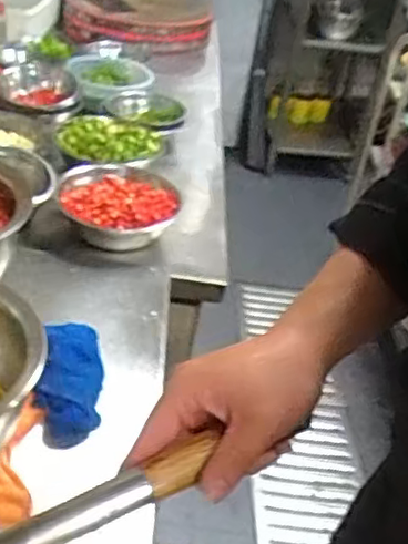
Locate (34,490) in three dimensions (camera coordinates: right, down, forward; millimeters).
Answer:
(-219, 282, 879)

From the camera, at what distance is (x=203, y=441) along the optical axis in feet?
1.405

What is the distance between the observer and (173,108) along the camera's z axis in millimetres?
1537

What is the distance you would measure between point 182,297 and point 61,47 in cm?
96.1

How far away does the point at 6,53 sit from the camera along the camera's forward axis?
64.94 inches

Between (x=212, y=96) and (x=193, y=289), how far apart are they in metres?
0.905

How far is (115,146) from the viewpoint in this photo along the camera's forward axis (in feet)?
4.144

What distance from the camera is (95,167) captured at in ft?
3.945

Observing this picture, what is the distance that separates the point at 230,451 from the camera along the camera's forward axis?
418 mm

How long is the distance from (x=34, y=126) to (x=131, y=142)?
212mm

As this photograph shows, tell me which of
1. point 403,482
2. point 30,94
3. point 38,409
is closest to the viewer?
point 403,482

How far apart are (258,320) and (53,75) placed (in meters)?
1.112

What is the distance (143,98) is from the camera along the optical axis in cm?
155.1

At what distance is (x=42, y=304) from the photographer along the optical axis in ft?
2.998

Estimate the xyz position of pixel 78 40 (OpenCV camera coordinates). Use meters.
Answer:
(-0.363, -0.667, 1.988)

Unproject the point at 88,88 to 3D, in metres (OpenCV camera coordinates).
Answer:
(-0.257, -0.407, 1.526)

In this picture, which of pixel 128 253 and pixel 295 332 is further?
pixel 128 253

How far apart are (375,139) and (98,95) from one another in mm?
1247

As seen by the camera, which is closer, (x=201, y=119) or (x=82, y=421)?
(x=82, y=421)

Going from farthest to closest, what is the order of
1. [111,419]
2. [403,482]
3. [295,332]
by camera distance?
[111,419], [403,482], [295,332]

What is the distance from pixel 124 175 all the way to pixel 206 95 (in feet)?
2.385

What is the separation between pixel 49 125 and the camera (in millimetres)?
1361
